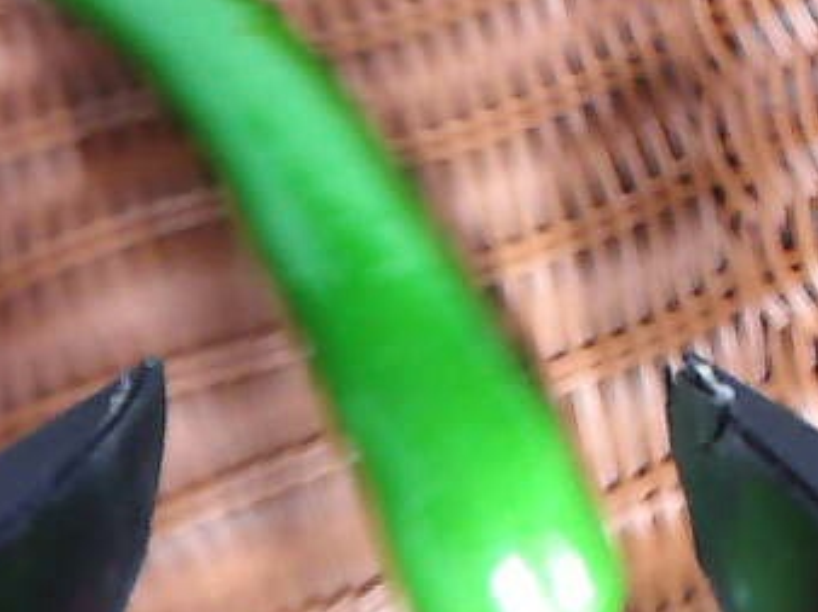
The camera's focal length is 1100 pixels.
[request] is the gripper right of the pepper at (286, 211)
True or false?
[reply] True
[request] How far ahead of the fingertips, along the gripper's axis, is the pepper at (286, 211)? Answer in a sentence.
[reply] Only counting the approach direction, the pepper at (286, 211) is forward of the fingertip plane by 3.8 centimeters.
